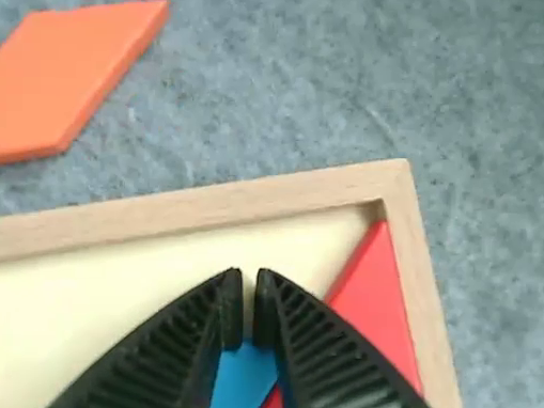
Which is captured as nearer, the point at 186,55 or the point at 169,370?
the point at 169,370

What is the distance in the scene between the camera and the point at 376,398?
8.3 centimetres

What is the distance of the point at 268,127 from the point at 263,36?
0.027m

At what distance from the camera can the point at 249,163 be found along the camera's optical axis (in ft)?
0.428

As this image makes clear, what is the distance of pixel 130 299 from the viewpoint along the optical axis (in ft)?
0.390

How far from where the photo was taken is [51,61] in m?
0.118

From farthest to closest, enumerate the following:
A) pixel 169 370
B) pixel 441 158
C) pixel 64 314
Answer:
pixel 441 158
pixel 64 314
pixel 169 370

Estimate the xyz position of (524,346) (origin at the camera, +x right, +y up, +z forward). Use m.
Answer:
(0.069, -0.039, 0.133)

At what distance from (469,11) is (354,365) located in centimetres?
11.6

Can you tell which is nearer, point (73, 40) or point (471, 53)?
point (73, 40)

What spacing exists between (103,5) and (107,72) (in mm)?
18

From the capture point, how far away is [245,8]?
138 mm

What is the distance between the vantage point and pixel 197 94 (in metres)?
0.132

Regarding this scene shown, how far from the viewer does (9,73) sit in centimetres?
11.6

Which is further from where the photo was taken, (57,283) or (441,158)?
(441,158)

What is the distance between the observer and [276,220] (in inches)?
4.98

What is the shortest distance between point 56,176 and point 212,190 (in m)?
0.041

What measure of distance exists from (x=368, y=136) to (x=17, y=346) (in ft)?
0.341

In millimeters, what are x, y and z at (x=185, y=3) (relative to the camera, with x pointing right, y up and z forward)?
(-24, 57, 135)

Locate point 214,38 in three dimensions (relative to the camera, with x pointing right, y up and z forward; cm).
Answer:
(-1.6, 4.6, 13.5)

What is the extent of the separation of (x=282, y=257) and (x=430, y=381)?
0.047 meters

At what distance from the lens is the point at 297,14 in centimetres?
14.0

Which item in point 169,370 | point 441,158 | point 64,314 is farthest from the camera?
point 441,158
